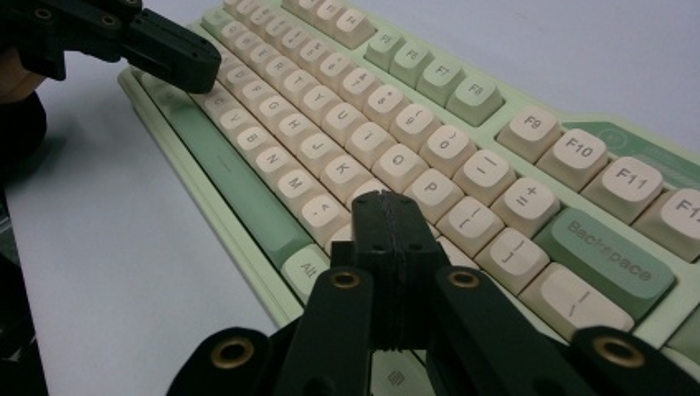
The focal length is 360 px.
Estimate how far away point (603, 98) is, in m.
0.19
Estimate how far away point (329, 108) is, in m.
0.17
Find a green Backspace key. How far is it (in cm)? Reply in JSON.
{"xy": [605, 258], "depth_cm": 11.1}
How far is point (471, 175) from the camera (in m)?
0.14
